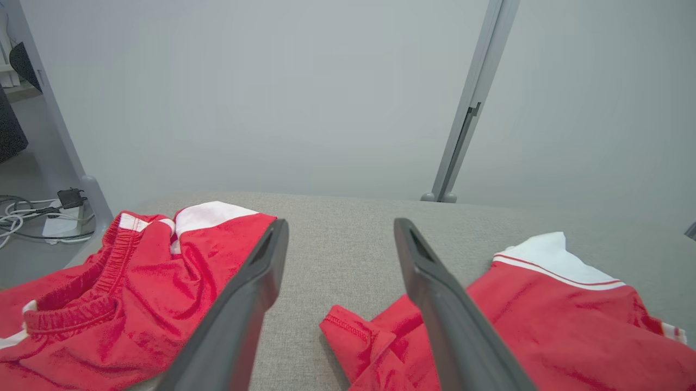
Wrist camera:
1. depth from camera for the spot at pixel [479, 132]
28.1in
2. How far is the spot at pixel [61, 84] from where the picture was taken?
22.5in
3. For this image, determine the depth of the spot at pixel [384, 23].
22.1in
4. Which of the two, the spot at pixel [117, 361] or the spot at pixel [467, 306], is further from the camera?
the spot at pixel [117, 361]
5. How far off is the spot at pixel [117, 361] from the spot at pixel [61, 84]?
29.1in
6. Estimate the distance between the camera and the spot at pixel [59, 31].
20.4in
7. What distance is the spot at pixel [394, 37] from the camera at?
22.7in
8. What distance is there between the spot at pixel [467, 306] and the spot at pixel [394, 37]?
25.4in
